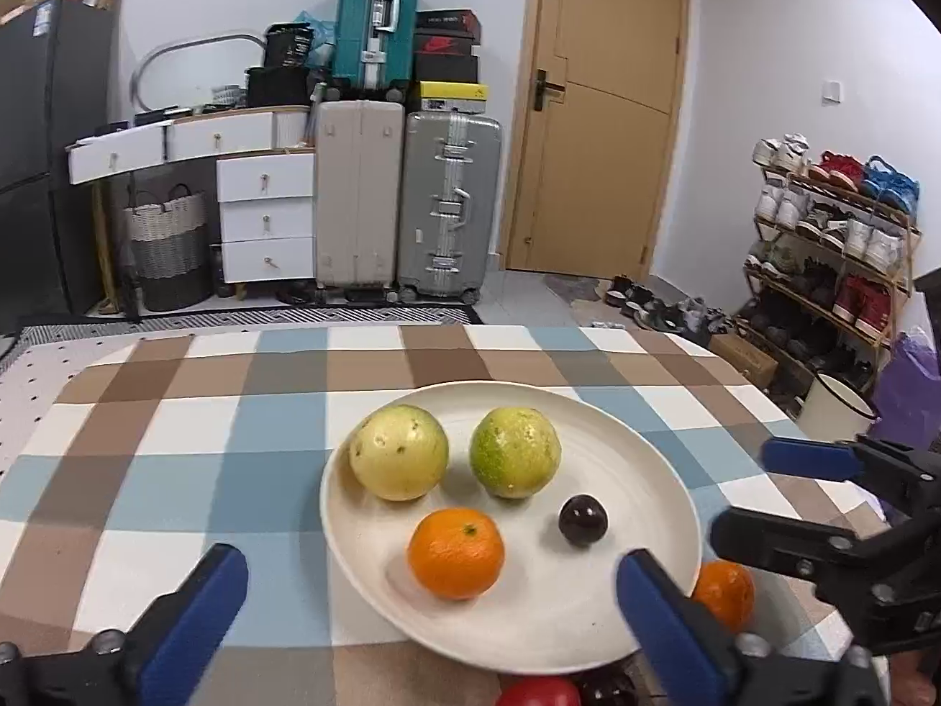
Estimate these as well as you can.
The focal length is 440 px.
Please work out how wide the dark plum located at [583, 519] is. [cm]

2.8

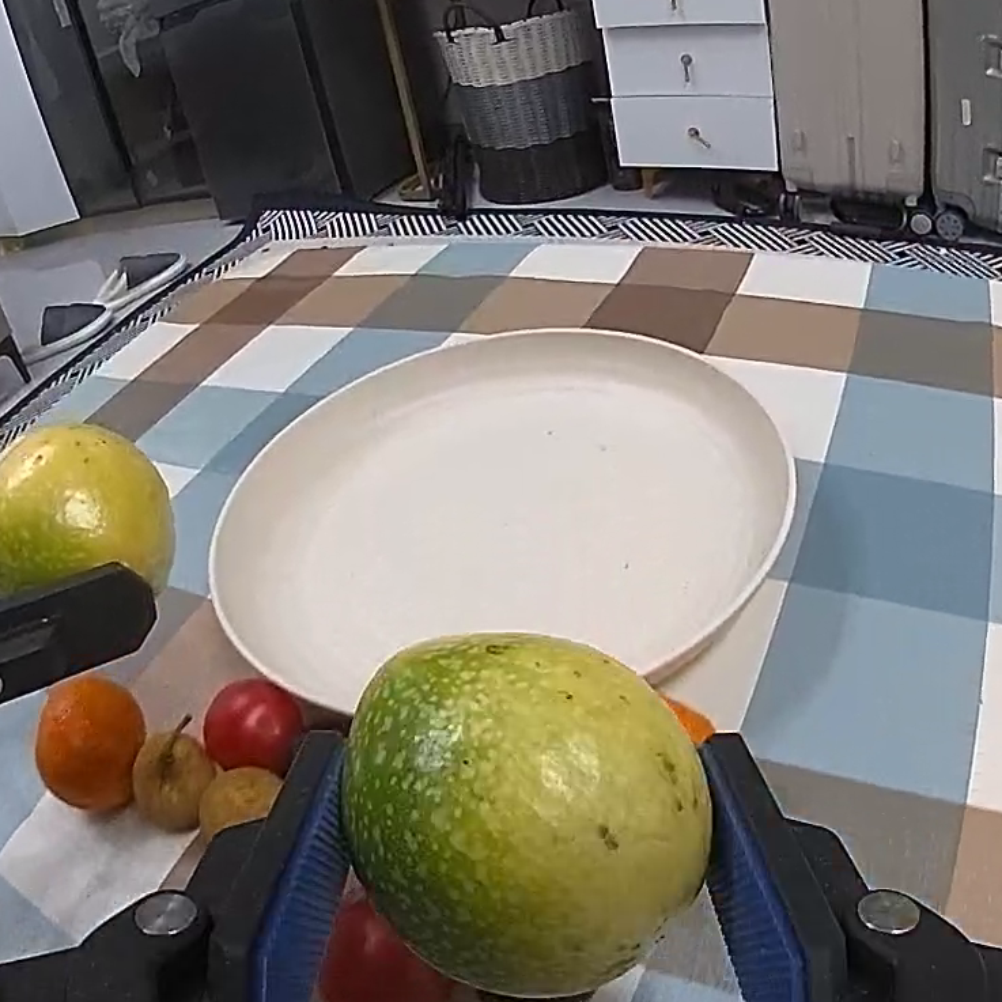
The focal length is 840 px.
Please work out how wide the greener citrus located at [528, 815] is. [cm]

4.8

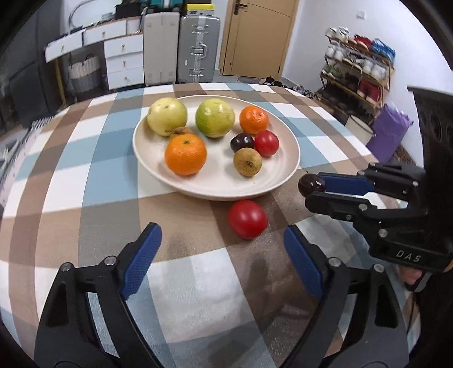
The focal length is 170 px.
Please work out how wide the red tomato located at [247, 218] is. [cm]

3.3

